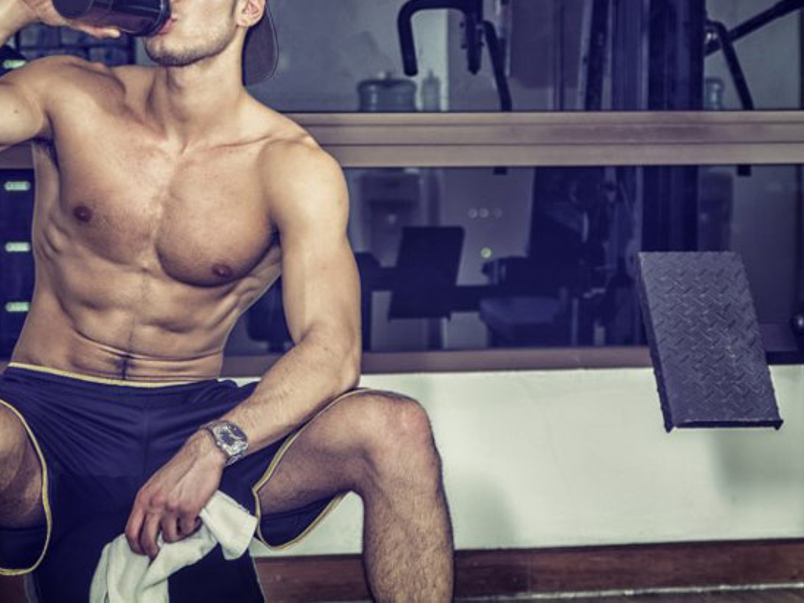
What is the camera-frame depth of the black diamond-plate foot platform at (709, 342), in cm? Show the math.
Edges: (688, 252), (724, 427)
True size across the line of sight ≈ 30.3 cm
Apparent size = √((724 − 688)² + (427 − 252)²) = 179 px
Focal length ≈ 1340 px
Depth = focal length × true size / apparent size = 1340 × 30.3 / 179 = 226.8 cm
